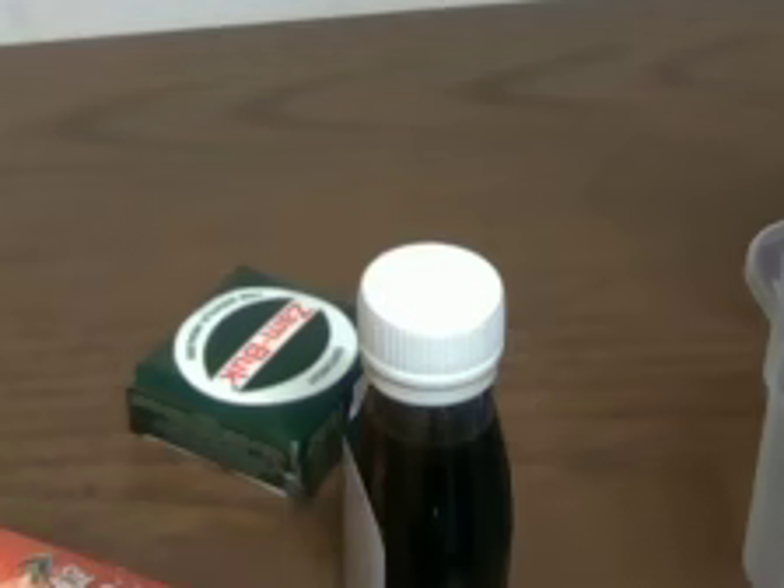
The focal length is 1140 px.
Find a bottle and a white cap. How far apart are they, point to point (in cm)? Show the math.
Bottle: at (428, 470), depth ≈ 23.5 cm
White cap: at (428, 299), depth ≈ 22.7 cm
Offset in the image plane ≈ 3.6 cm
Depth offset = 23.5 - 22.7 = 0.8 cm
Total distance = √(offset in the image plane² + depth offset²) = √(3.6² + 0.8²) = 3.7 cm
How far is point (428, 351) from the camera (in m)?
0.223
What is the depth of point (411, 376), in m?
0.226
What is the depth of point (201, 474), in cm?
34.1
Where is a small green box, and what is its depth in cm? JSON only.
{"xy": [243, 386], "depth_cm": 33.5}
